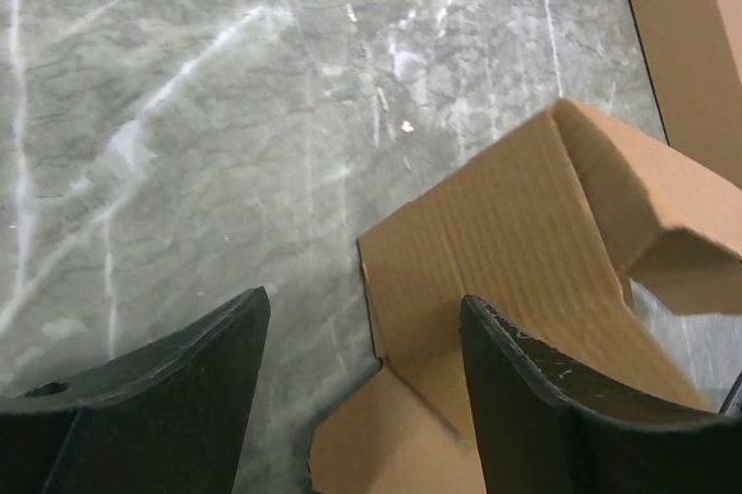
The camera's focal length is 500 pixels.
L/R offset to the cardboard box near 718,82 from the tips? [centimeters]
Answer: right 27.5
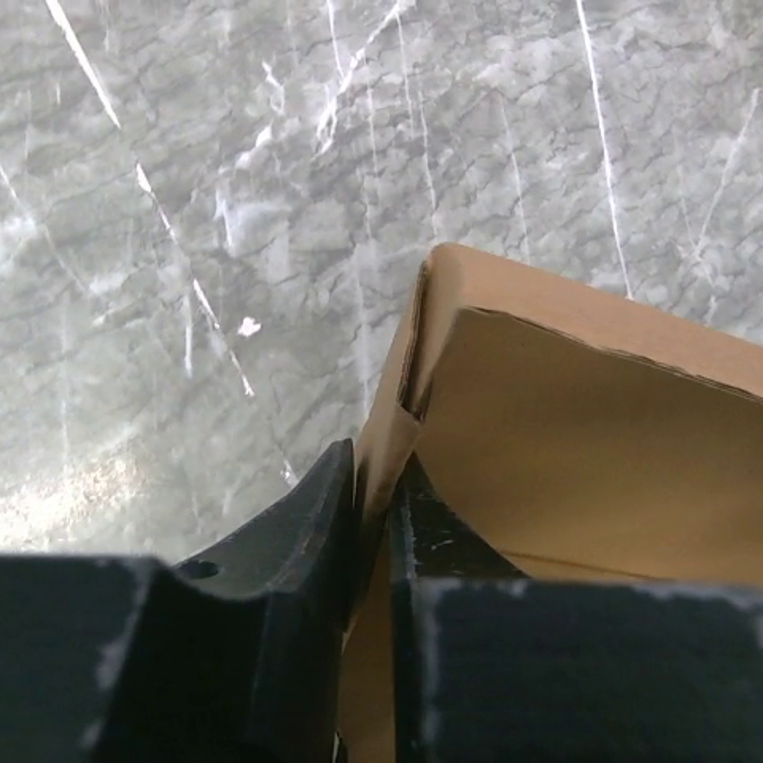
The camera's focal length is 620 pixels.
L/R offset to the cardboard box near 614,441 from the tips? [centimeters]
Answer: right 6.4
